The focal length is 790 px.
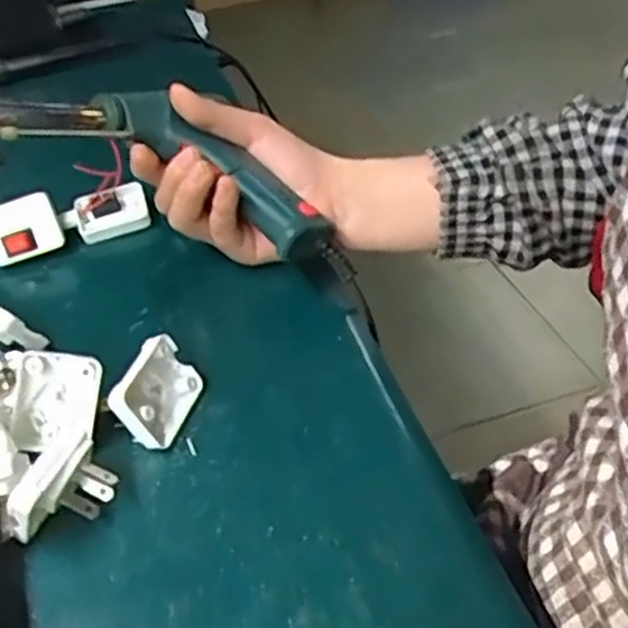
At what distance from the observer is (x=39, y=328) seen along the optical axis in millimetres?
453

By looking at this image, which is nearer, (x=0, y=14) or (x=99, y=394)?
(x=99, y=394)

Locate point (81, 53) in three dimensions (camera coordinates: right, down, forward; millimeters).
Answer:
(-222, -249, 746)

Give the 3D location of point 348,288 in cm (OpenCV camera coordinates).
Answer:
(2.0, -1.5, 46.1)

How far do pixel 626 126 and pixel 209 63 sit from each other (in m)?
0.516

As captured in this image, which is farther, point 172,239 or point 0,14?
point 0,14

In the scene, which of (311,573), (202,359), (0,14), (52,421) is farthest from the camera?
(0,14)

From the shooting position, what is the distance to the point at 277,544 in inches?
13.42

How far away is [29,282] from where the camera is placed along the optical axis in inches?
20.63

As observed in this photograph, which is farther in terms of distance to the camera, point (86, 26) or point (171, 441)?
point (86, 26)

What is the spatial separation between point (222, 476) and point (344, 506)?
59mm

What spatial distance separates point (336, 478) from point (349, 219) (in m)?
0.174

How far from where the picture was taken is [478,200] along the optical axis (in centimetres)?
45.7

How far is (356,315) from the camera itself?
0.462 meters

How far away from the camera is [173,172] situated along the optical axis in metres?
0.454

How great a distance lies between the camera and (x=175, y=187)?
45.4 centimetres

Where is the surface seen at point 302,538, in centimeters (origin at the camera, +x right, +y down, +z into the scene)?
(-0.5, 9.6, 34.0)

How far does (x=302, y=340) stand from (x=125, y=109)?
16.6cm

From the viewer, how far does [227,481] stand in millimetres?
365

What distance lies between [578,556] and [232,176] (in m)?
0.258

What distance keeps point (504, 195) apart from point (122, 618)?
0.982 ft

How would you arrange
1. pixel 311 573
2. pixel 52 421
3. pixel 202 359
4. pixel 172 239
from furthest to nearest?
pixel 172 239 → pixel 202 359 → pixel 52 421 → pixel 311 573

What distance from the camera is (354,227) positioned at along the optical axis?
0.479 m
